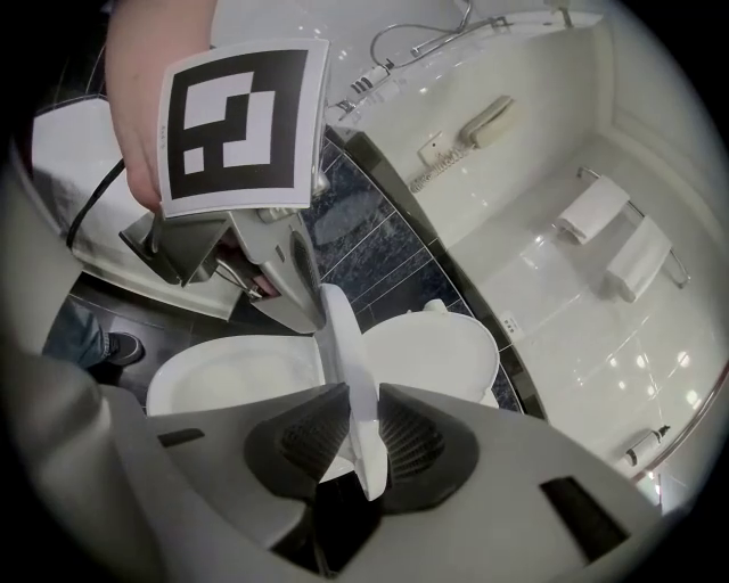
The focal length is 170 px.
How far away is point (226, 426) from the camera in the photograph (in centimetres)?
4.4

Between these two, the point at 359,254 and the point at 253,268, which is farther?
the point at 359,254

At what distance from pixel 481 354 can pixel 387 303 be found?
51.6cm

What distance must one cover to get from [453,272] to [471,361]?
400 mm

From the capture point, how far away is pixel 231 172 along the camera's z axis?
0.041 meters

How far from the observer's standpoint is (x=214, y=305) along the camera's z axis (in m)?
0.609

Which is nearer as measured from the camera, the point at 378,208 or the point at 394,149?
the point at 394,149

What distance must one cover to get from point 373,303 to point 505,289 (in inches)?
23.79

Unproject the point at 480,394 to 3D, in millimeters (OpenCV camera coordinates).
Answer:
(271, 231, 334)

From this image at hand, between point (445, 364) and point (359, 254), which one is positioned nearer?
point (445, 364)

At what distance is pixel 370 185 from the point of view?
412 mm

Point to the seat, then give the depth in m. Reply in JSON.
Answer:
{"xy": [342, 342], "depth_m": 0.121}

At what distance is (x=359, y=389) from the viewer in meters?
0.107

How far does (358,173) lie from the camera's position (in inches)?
14.93

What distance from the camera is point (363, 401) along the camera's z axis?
10.5 centimetres

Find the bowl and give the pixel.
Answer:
(228, 376)

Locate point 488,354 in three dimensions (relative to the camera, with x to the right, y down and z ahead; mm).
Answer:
(304, 143, 366)

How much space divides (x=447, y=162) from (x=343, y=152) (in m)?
0.267

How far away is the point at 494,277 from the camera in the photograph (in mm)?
553
